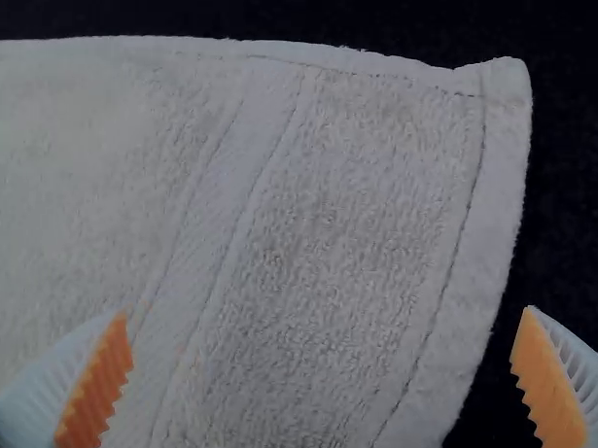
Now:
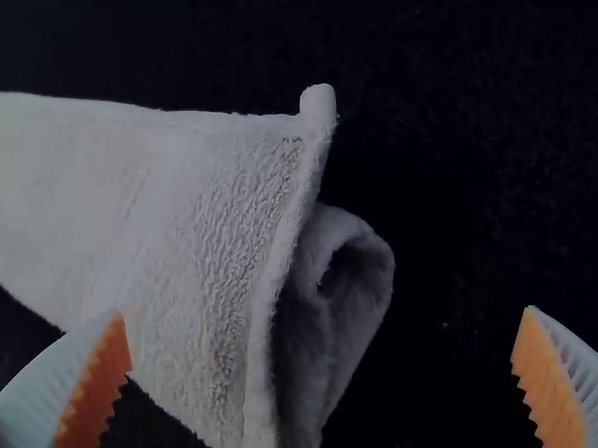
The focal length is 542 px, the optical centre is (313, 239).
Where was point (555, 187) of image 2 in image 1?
out of view
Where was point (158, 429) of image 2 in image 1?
out of view
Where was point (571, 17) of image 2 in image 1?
out of view
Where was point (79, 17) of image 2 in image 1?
out of view
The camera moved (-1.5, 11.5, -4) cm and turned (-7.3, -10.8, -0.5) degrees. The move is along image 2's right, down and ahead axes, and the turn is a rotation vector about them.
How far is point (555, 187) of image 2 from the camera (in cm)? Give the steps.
Same point in image 1: out of view, so can't triangulate
Depth by eye: about 13.3 cm
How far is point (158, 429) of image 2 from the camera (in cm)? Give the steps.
Same point in image 1: out of view, so can't triangulate
Depth by eye: about 18.3 cm
